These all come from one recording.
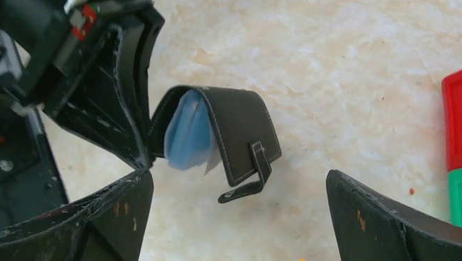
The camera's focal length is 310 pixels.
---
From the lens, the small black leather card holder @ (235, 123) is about 239 millimetres away.
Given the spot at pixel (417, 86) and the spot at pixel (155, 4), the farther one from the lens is the spot at pixel (155, 4).
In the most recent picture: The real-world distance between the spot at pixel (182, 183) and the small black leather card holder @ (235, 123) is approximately 148 millimetres.
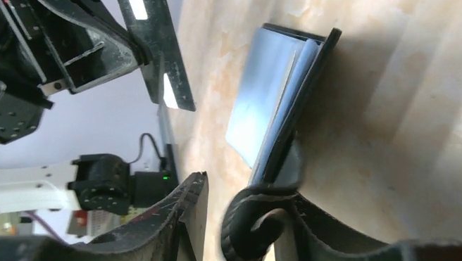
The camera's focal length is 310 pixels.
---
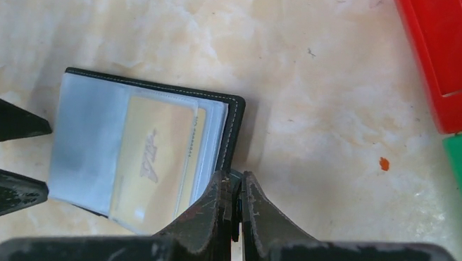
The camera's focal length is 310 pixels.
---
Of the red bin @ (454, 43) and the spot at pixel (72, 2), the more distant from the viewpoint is the spot at pixel (72, 2).
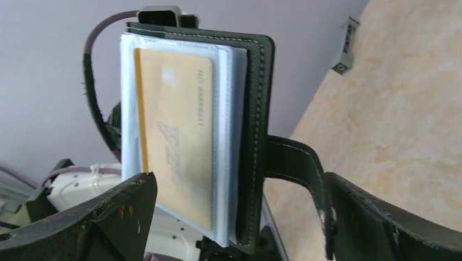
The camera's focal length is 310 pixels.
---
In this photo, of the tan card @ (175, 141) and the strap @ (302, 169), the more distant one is the tan card.
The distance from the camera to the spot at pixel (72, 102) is 745 millimetres.
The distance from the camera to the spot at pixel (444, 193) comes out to 310 millimetres.
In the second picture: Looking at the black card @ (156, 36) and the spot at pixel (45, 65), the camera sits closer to the black card @ (156, 36).
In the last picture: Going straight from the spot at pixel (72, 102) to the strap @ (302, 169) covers 742 millimetres.
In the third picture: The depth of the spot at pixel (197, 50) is 204 millimetres.
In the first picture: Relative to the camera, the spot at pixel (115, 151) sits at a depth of 245 millimetres.
